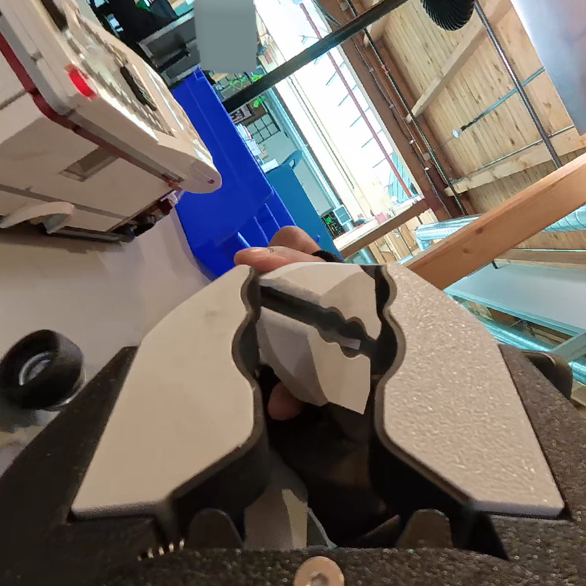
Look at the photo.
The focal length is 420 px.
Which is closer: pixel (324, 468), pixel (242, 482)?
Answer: Pixel (242, 482).
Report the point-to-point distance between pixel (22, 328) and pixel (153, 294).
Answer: Best guess: 12.7 cm.
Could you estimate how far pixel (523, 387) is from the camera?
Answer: Close to 7.8 cm.
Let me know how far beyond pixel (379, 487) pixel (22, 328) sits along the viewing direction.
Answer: Around 8.8 cm deeper.
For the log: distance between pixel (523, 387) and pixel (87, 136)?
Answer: Somewhere around 15.8 cm.
